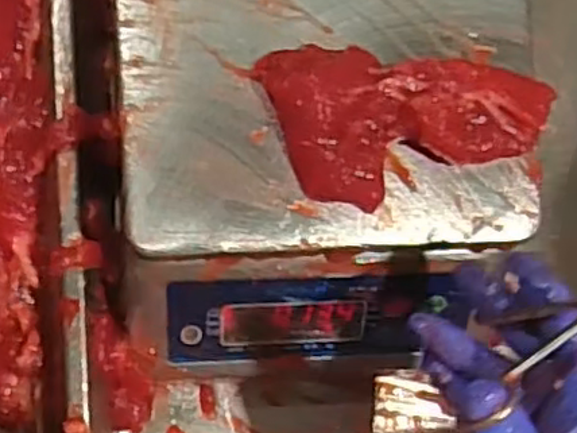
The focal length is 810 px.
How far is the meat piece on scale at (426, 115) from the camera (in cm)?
42.2
